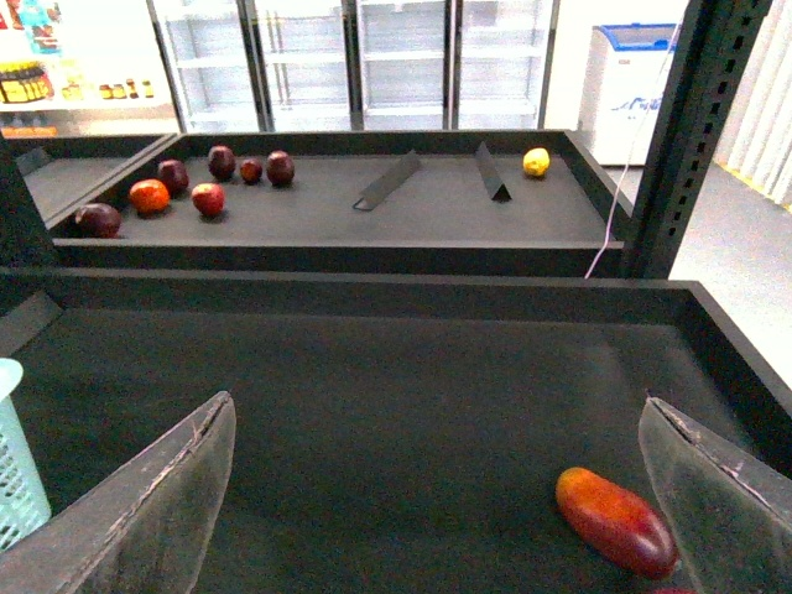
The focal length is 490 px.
Which horizontal direction in the image must a gripper holding the apple go to deliver it to the elongated orange-red fruit @ [615, 521], left or right?
Answer: right
Would the elongated orange-red fruit @ [615, 521] need a longer hook than the apple to pull it in to the camera?
Answer: no
A laser rangefinder at the camera fires one pulse that strikes both the apple and the elongated orange-red fruit @ [615, 521]. Does the reflection off the apple come back earlier?
Answer: no
If this photo were flipped top-to-bottom, would the elongated orange-red fruit @ [615, 521] be to the right or left of the apple?
Answer: right
